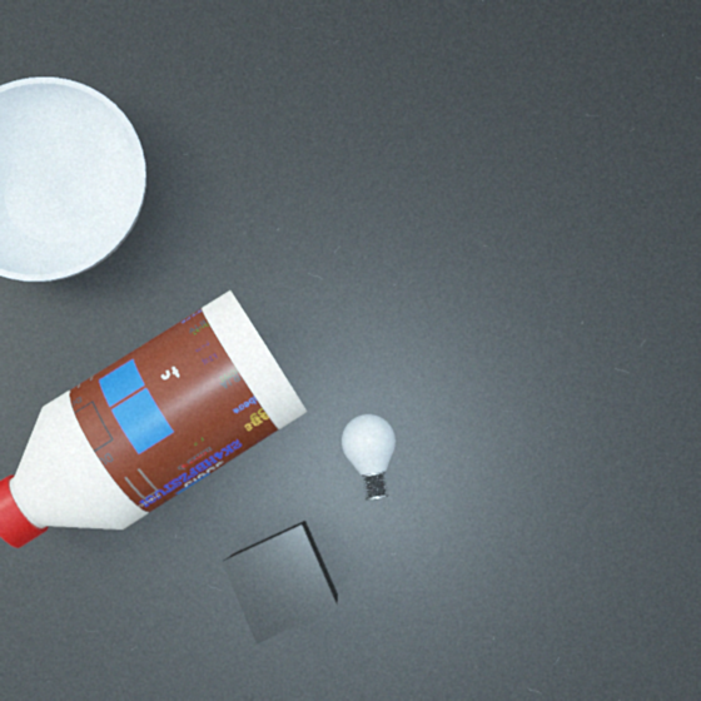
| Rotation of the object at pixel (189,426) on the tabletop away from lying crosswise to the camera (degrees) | 33 degrees |
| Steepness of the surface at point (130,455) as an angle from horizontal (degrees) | 19 degrees |
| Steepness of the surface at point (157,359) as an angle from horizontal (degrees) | 35 degrees |
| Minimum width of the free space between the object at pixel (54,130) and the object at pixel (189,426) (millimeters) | 48 millimeters |
